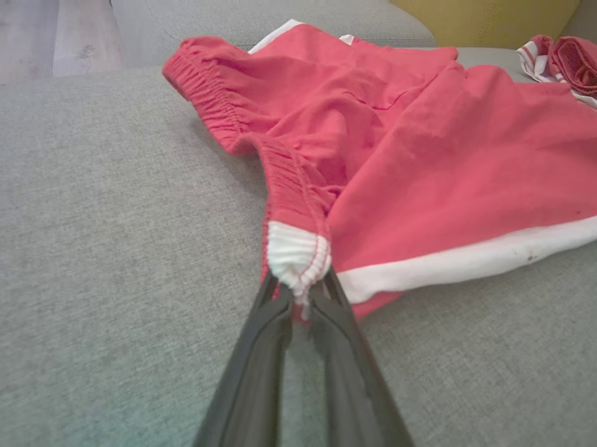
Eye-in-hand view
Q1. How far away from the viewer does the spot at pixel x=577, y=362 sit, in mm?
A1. 124 mm

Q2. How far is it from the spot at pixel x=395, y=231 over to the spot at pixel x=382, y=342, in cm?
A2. 5.1 cm

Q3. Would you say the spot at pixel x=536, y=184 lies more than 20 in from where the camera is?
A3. no

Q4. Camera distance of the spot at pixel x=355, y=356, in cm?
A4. 6.5 cm

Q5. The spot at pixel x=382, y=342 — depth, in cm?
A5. 11.6 cm

